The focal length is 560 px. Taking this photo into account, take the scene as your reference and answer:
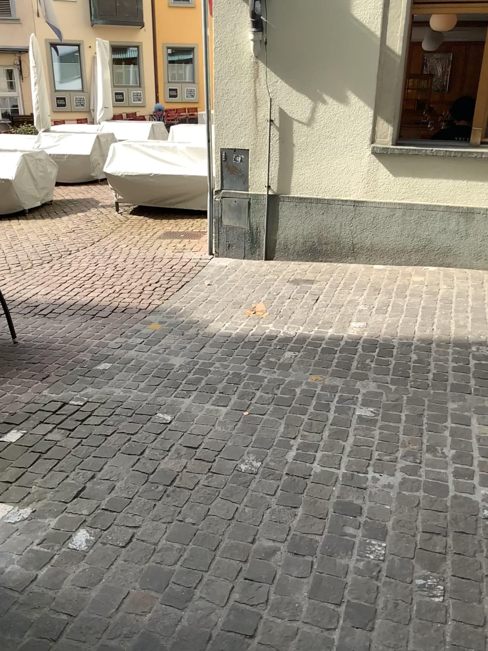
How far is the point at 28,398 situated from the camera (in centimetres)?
331

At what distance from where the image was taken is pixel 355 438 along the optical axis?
2801 millimetres

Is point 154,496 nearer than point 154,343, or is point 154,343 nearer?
point 154,496

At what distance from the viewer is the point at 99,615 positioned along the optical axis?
179cm

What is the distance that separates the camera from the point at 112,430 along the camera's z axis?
2.92 m

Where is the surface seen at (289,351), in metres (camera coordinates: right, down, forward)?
(0.31, 0.18, 3.81)

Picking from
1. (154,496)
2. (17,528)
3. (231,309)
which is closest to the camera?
(17,528)

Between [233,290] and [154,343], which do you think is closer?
[154,343]

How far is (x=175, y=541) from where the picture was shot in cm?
211

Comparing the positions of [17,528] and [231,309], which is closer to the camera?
[17,528]

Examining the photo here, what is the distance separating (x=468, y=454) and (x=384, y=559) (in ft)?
2.79

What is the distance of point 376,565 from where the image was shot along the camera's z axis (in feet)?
6.58

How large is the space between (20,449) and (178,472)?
2.76 ft

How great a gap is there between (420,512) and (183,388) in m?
1.58

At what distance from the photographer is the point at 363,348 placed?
3.82 metres

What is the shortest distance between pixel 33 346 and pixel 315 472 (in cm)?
248

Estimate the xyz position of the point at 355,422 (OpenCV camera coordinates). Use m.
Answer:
(0.58, 0.51, 2.94)

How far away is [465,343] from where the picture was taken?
3862 mm

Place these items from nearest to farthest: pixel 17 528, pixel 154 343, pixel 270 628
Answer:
pixel 270 628 < pixel 17 528 < pixel 154 343

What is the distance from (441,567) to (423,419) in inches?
41.2

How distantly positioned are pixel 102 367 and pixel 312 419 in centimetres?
149

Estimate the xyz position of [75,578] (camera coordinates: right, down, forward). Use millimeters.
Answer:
(-579, 869, 1932)

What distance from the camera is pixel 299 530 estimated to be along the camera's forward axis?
7.14 feet
